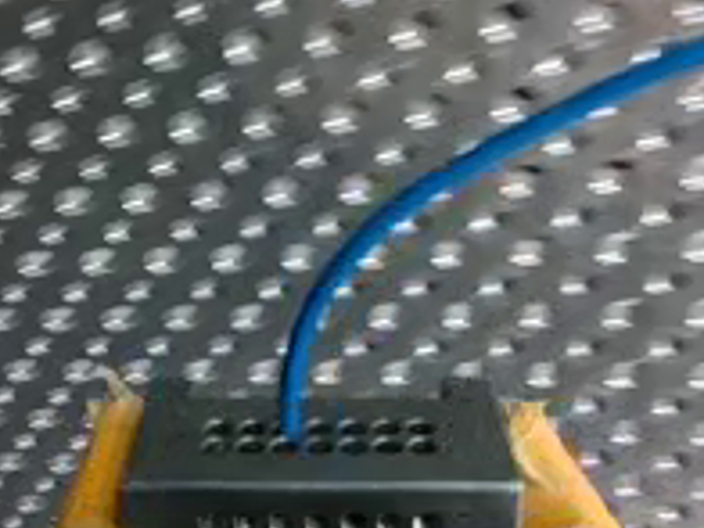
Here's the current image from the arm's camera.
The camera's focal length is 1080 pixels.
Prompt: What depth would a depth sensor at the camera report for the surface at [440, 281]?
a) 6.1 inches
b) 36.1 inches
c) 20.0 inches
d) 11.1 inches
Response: d

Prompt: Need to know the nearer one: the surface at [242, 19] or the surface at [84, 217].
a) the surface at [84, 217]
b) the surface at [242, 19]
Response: b

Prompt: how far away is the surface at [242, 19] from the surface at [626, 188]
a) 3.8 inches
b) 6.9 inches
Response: a

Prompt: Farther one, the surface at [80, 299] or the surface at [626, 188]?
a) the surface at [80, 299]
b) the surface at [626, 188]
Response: a

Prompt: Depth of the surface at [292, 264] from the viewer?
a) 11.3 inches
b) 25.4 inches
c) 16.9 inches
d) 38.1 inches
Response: a

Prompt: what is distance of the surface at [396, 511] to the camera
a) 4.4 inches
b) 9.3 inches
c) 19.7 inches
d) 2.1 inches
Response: a

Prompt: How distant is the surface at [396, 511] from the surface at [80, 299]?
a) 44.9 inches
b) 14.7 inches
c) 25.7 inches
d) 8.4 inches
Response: d

